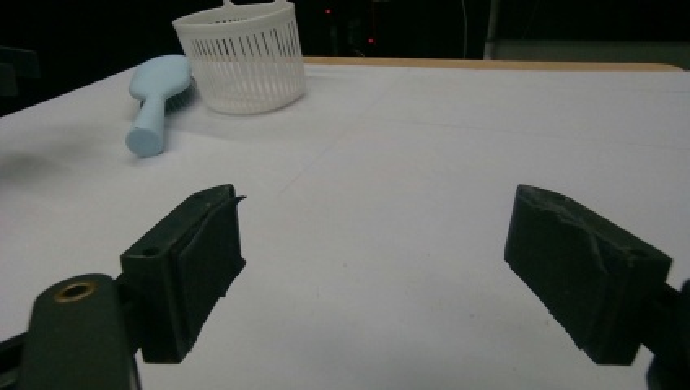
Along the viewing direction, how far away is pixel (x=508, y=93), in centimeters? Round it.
About 35 cm.
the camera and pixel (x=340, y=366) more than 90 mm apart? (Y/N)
Y
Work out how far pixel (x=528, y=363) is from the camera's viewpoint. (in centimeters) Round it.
Its depth is about 14 cm.
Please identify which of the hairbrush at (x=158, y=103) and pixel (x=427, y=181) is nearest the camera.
That would be pixel (x=427, y=181).
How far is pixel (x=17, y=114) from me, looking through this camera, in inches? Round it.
It's roughly 19 in from the lens.
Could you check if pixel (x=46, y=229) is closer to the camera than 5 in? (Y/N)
N
